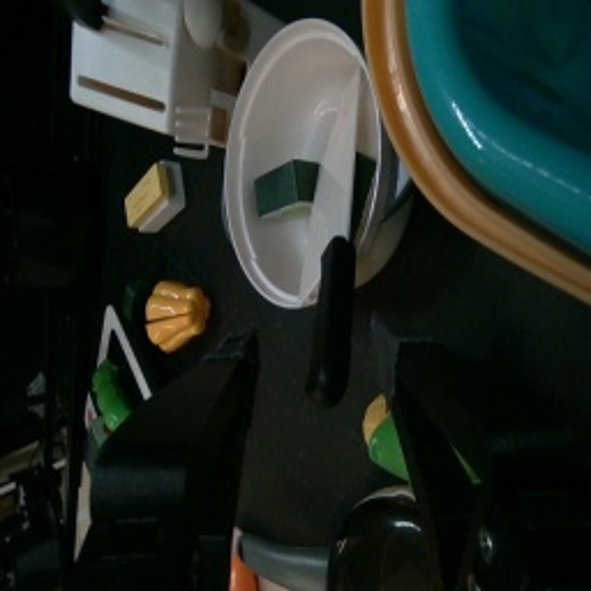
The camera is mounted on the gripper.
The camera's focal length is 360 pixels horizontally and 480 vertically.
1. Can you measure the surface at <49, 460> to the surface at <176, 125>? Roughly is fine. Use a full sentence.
Between the surface at <49, 460> and the surface at <176, 125>, the distance is 34 inches.
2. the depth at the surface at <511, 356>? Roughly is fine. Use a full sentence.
The distance between the camera and the surface at <511, 356> comes out to 7 inches.
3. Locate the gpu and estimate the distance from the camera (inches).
This photo doesn't show any gpu.
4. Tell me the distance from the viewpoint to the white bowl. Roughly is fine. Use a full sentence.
The white bowl has a depth from the camera of 9 inches.
